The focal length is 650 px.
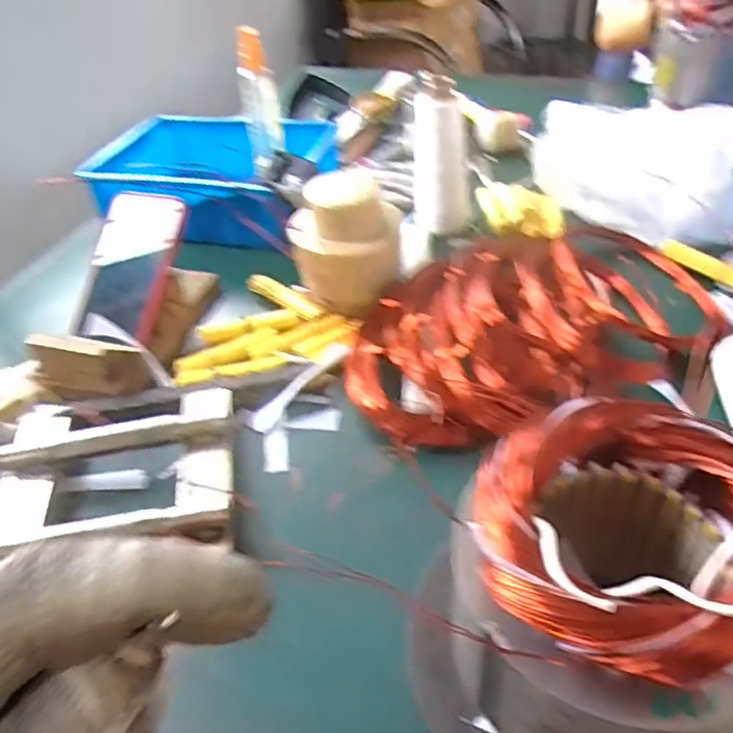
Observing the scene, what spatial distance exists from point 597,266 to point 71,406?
526 millimetres

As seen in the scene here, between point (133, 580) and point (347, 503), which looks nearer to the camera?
point (133, 580)

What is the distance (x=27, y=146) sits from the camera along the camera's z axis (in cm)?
163.6

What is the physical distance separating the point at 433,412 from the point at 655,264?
1.054 ft

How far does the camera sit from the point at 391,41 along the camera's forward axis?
1.78m

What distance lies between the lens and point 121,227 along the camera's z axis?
2.228 feet

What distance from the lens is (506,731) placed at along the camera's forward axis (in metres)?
0.33

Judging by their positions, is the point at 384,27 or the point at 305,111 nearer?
the point at 305,111

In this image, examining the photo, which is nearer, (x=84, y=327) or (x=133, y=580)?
(x=133, y=580)

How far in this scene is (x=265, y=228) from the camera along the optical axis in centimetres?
76.6

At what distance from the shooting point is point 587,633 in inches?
10.08

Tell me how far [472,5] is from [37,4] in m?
1.21

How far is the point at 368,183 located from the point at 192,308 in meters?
0.22

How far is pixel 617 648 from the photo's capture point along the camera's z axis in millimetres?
251

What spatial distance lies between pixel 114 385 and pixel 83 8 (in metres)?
1.41

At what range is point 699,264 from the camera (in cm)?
67.0

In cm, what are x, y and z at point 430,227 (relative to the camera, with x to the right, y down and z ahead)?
(7.7, -16.7, 78.5)

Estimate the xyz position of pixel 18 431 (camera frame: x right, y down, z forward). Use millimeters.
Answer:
(-295, 55, 553)

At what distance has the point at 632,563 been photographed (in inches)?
14.36

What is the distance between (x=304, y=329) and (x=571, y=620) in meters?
0.44

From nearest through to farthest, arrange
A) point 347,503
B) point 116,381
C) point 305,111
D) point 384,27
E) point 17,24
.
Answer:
1. point 347,503
2. point 116,381
3. point 305,111
4. point 17,24
5. point 384,27

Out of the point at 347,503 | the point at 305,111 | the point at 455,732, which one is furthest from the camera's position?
the point at 305,111

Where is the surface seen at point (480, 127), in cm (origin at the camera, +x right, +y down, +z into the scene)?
(16.2, -34.1, 92.9)
